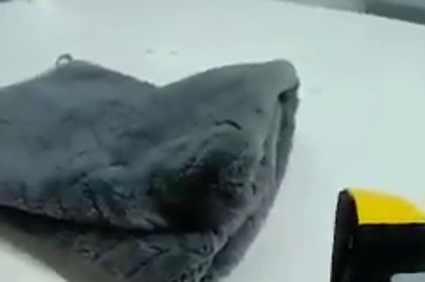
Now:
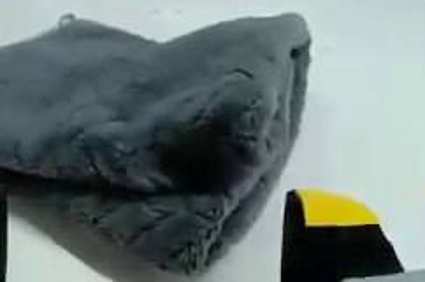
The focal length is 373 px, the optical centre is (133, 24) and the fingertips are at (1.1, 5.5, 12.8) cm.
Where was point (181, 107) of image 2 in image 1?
[175, 155]
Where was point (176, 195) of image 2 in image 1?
[171, 233]
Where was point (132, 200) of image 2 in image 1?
[131, 238]
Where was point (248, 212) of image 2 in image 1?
[236, 249]
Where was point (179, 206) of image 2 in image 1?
[173, 243]
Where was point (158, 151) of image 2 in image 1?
[155, 196]
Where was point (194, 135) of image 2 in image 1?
[185, 182]
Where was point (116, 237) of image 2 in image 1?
[116, 271]
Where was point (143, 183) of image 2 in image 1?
[141, 223]
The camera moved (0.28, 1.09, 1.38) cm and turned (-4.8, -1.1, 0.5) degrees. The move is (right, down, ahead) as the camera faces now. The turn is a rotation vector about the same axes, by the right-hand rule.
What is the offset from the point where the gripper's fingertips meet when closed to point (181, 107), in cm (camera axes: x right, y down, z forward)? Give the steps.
In image 1: (175, 155)
Lens distortion: too large to triangulate
Estimated depth ≈ 14.8 cm
Right of the camera = (x - centre x) · depth / focal length = (181 - 133) · 14.8 / 373 = 1.9 cm
Down from the camera = (y - centre y) · depth / focal length = (107 - 24) · 14.8 / 373 = 3.3 cm
Offset = (right, down, depth) - fingertips = (1.9, 3.3, 14.8) - (1.1, 5.5, 12.8) = (0.8, -2.2, 2.0) cm
Would the fingertips close on that exact spot? no
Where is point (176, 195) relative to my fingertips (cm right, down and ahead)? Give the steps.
In image 1: (171, 233)
Lens distortion: too large to triangulate
Estimated depth ≈ 13.4 cm
Right of the camera ≈ 1.7 cm
Down from the camera ≈ 6.7 cm
Offset = (right, down, depth) - fingertips = (1.7, 6.7, 13.4) - (1.1, 5.5, 12.8) = (0.6, 1.2, 0.6) cm
Would the fingertips close on that exact spot? maybe
